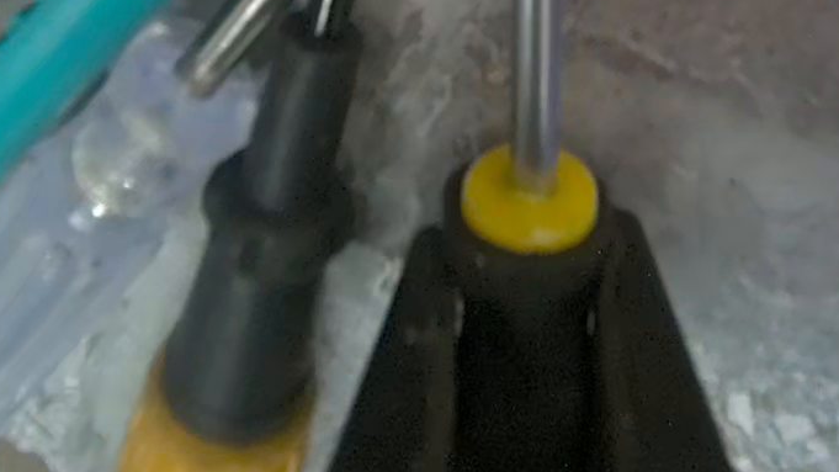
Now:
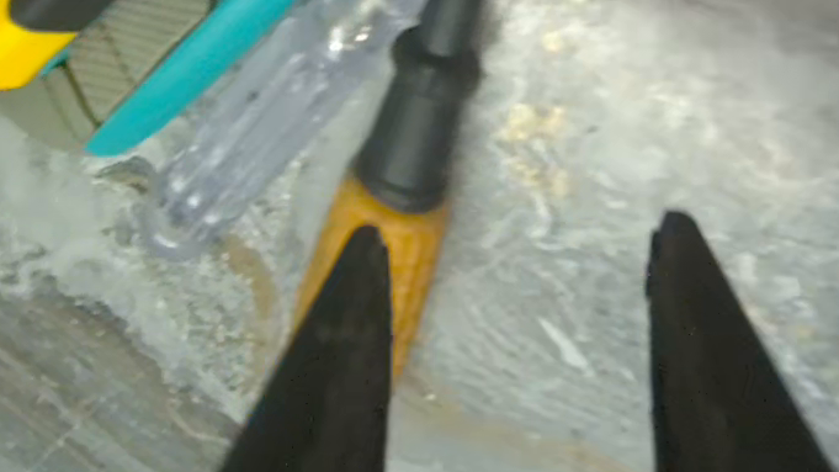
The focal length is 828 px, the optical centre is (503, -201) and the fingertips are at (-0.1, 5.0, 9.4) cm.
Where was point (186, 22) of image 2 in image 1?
out of view
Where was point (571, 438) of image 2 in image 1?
out of view
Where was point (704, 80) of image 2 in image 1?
[683, 181]
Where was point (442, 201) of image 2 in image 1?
[299, 406]
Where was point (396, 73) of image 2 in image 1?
[210, 233]
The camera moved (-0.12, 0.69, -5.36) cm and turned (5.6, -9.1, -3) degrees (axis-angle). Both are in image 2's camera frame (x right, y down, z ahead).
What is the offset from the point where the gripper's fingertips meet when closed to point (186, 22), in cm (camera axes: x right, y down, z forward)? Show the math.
In image 1: out of view, so can't triangulate
Depth by eye ≈ 14.0 cm
Right of the camera ≈ -5.3 cm
Down from the camera ≈ 3.5 cm
From the fingertips = (right, down, depth) - fingertips = (-5.3, 3.5, 14.0) - (-0.1, 5.0, 9.4) = (-5.2, -1.5, 4.6) cm
Between the fingers? no
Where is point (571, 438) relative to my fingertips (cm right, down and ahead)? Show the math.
In image 1: out of view, so can't triangulate
Depth by eye ≈ 15.9 cm
Right of the camera ≈ 1.3 cm
Down from the camera ≈ 11.5 cm
From the fingertips = (right, down, depth) - fingertips = (1.3, 11.5, 15.9) - (-0.1, 5.0, 9.4) = (1.4, 6.5, 6.5) cm
Between the fingers? no
